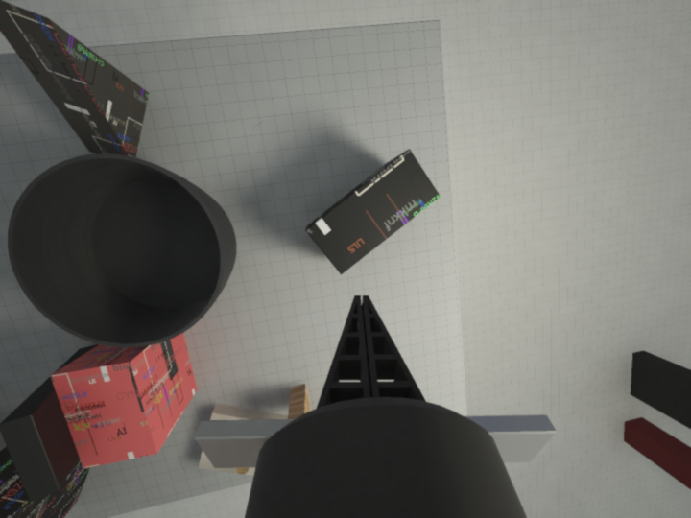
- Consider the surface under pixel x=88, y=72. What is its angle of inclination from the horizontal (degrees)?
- 90°
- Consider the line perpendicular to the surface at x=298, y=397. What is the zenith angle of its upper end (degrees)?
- 90°
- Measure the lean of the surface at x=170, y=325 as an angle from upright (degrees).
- 6°
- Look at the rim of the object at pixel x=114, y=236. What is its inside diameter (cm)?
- 15.8 centimeters
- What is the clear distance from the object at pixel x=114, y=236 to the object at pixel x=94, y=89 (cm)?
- 1.5 centimeters
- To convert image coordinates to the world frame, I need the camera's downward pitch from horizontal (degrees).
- 78°
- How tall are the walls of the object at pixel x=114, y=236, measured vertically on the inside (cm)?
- 7.0 centimeters
